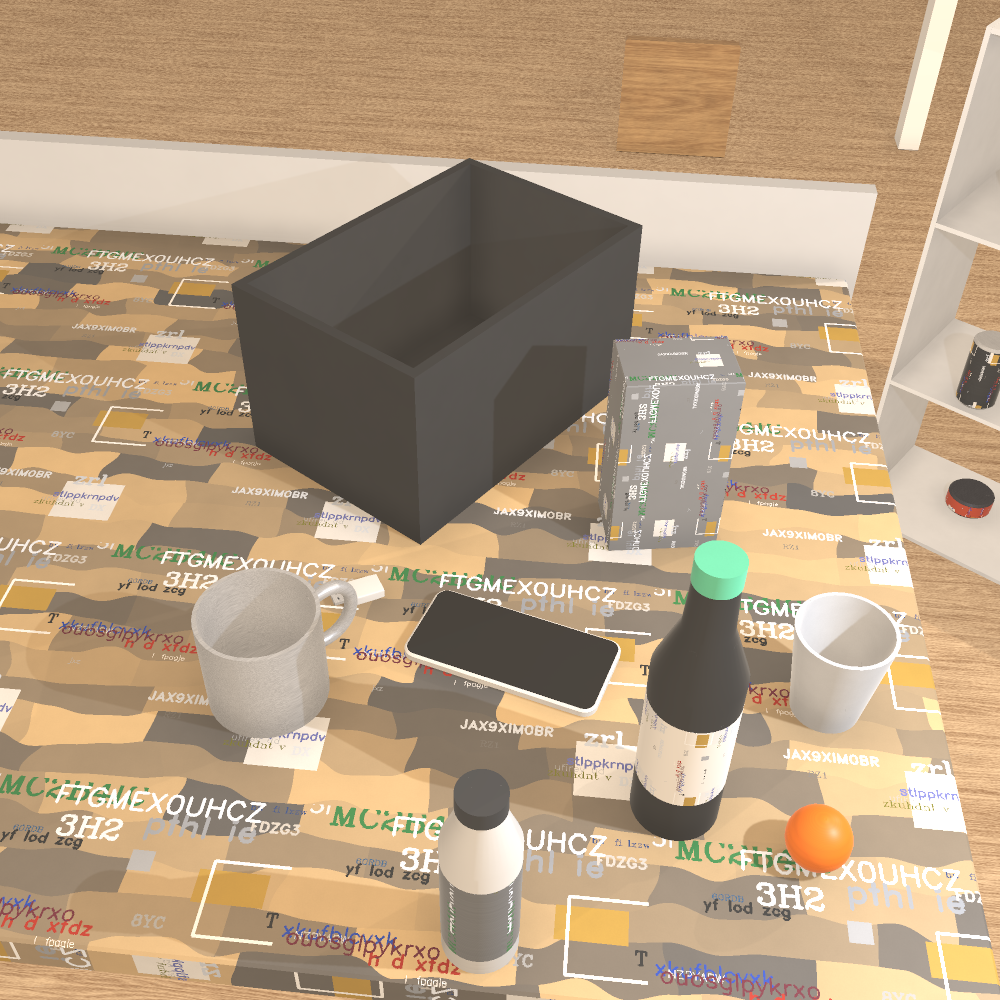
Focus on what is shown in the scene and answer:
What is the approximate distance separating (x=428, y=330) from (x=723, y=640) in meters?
0.615

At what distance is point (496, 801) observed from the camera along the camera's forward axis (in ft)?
2.079

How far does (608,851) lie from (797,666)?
184mm

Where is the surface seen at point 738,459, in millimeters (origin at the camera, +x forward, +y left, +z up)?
(1087, -216, 37)

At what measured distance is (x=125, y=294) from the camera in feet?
4.181

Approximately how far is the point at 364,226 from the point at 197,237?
0.383 meters

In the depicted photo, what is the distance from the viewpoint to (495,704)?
0.874 metres

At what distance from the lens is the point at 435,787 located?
81.9 centimetres

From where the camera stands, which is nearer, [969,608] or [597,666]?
[597,666]

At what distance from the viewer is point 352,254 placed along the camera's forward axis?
1.065 metres

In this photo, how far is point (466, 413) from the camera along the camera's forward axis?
3.161 feet

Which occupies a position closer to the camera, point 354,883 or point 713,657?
point 713,657

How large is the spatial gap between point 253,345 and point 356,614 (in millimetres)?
246

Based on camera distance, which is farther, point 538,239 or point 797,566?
point 538,239

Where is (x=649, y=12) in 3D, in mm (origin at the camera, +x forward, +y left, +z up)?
(4290, -534, 1741)

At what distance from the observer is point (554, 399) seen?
42.19 inches

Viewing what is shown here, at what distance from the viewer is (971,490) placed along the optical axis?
230.4cm
